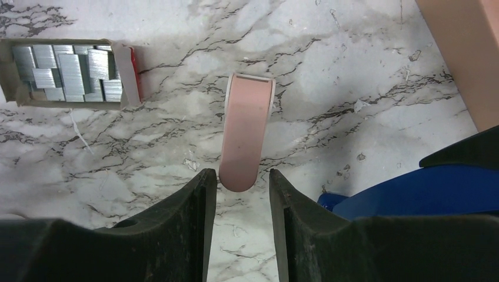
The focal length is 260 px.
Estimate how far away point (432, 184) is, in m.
0.10
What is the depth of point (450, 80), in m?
0.16
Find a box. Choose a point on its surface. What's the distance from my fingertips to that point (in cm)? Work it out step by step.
Where the fingertips would meet: pixel (242, 174), depth ≈ 14.9 cm
Box: pixel (19, 93), depth ≈ 15.9 cm
Ahead = object depth - fingertip depth = 15.9 - 14.9 = 1.0 cm
Right of the fingertips ≈ -14.1 cm
Down from the fingertips ≈ -5.0 cm
Distance = √(ahead² + right² + down²) = √(1.0² + (-14.1)² + (-5.0)²) = 15.0 cm
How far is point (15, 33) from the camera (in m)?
0.16
